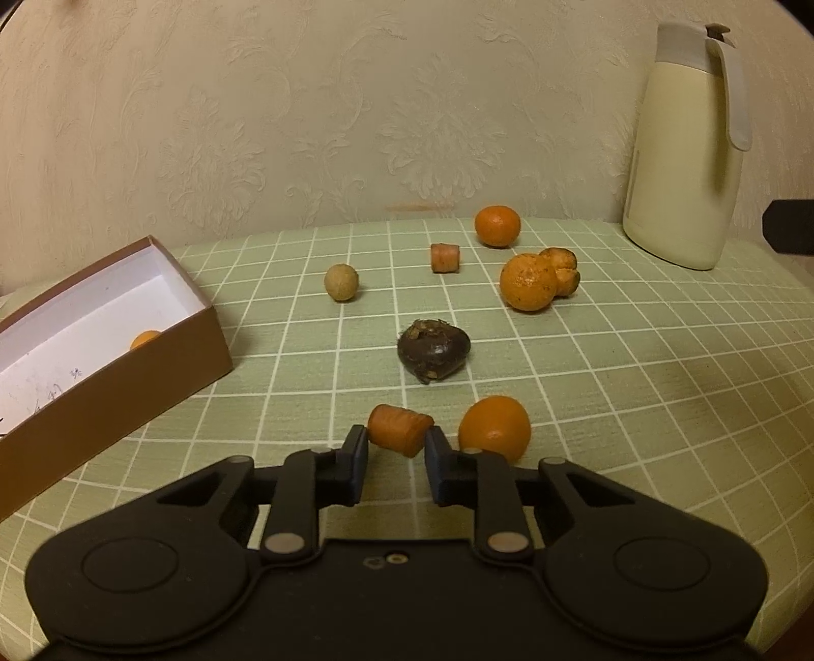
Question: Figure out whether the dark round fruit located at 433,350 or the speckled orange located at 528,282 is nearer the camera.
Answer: dark round fruit

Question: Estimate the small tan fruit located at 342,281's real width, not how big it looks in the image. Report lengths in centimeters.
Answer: 2.4

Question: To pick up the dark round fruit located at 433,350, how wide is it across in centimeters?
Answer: 3.4

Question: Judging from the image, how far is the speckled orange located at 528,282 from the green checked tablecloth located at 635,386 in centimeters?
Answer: 9.1

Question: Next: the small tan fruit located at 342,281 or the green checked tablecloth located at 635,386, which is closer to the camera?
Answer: green checked tablecloth

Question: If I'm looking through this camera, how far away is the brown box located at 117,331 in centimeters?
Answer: 24.6

